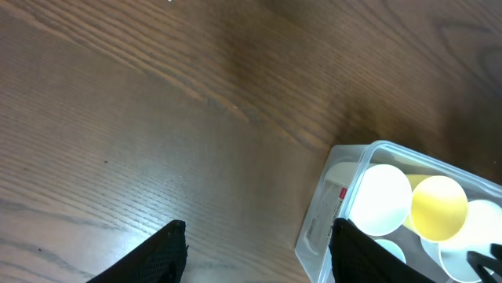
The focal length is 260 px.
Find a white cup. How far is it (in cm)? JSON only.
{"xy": [382, 201], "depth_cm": 27.6}
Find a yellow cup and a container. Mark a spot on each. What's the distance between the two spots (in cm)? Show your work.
Yellow cup: pixel (436, 217), depth: about 29.8 cm
Container: pixel (354, 157), depth: about 28.2 cm
Difference across the image: about 12.6 cm
Depth difference = 29.8 - 28.2 = 1.6 cm
Straight-line distance = sqrt(difference across the image^2 + depth difference^2) = sqrt(12.6^2 + 1.6^2) = 12.7 cm
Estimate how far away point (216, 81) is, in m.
0.318
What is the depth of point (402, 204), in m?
0.279
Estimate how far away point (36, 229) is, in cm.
28.7
